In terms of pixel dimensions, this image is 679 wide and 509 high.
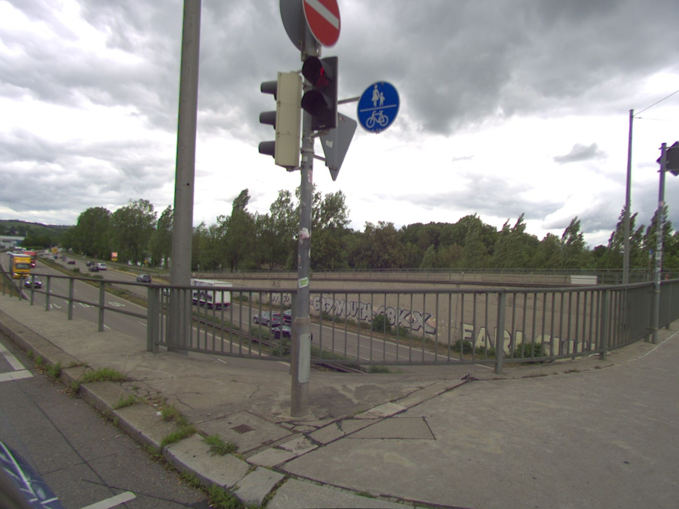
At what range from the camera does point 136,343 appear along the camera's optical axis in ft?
109

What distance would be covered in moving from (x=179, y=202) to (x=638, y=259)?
157 ft

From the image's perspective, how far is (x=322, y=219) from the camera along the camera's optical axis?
76.3 metres

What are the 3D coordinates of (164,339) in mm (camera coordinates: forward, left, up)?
(35012, 14311, -6795)

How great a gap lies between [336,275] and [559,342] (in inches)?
1298

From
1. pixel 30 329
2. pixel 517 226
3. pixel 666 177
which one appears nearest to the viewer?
pixel 666 177

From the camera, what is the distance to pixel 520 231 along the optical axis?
148 feet

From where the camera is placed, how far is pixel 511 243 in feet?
148

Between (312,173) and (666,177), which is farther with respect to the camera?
(666,177)

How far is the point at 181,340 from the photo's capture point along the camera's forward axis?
116 feet

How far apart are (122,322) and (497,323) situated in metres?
34.9

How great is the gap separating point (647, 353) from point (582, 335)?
395 centimetres

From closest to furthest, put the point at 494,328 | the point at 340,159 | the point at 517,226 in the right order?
the point at 340,159 < the point at 494,328 < the point at 517,226

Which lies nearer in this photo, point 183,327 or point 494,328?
point 494,328

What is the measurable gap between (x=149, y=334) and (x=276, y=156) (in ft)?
123

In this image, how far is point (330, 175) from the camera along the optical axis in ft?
14.3

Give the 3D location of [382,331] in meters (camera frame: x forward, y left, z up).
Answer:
(43.09, -4.39, -7.67)

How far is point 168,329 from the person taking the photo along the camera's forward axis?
39.9 metres

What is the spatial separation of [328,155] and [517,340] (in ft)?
110

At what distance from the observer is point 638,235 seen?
42.0m

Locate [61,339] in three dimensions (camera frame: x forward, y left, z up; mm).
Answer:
(7374, 4745, -1410)

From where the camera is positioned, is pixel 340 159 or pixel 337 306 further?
pixel 337 306

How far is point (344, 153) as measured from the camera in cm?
461
